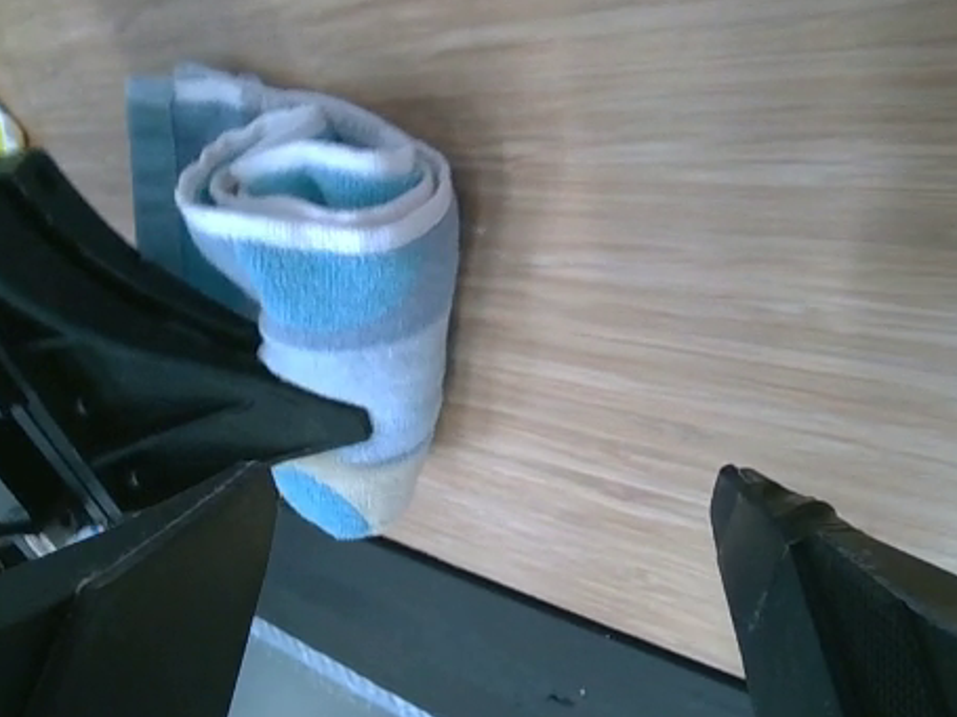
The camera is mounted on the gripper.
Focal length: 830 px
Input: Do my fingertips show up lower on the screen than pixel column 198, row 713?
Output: no
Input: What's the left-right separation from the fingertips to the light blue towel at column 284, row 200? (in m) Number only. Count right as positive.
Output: -0.053
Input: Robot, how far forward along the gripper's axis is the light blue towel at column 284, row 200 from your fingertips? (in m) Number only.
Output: 0.082
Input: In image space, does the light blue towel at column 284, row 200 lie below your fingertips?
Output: no
